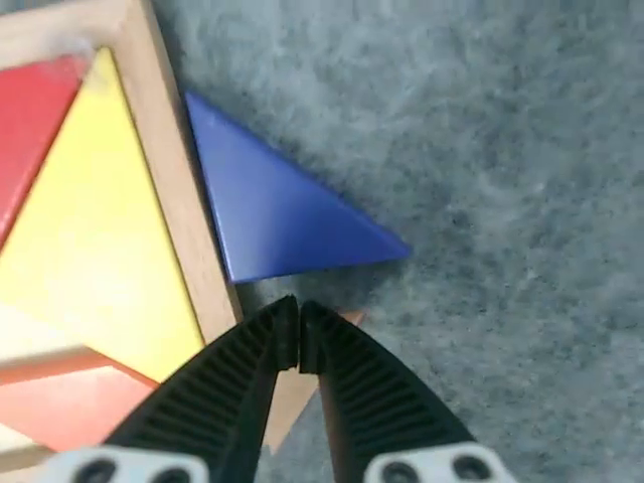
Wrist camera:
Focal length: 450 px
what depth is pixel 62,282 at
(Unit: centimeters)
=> ~11.6 centimeters
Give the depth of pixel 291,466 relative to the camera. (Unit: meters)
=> ~0.142 meters
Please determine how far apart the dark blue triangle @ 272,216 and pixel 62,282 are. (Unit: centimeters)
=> ~5.6 centimeters
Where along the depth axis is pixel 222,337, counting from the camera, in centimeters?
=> ~10.6 centimeters
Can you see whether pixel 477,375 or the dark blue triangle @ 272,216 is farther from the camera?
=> pixel 477,375
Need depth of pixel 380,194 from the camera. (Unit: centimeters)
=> ~12.1 centimeters
